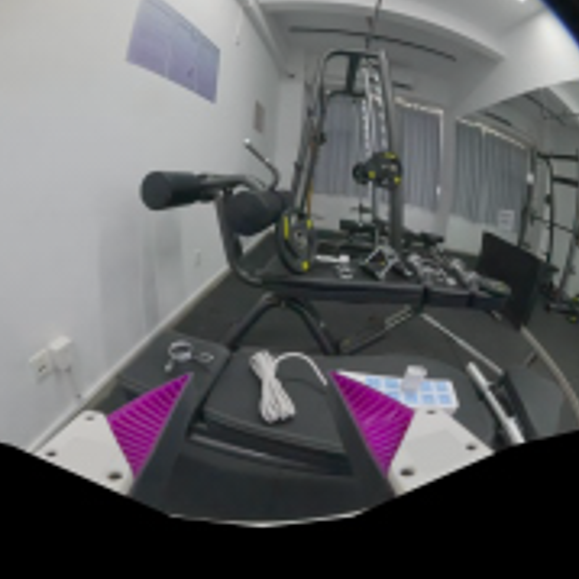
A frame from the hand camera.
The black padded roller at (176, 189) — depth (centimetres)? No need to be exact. 86 cm
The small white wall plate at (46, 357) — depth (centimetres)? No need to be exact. 67 cm
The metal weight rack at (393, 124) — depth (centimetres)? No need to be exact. 195 cm
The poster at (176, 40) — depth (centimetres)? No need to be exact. 92 cm
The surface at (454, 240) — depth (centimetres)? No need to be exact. 441 cm
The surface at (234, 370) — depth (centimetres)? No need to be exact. 65 cm
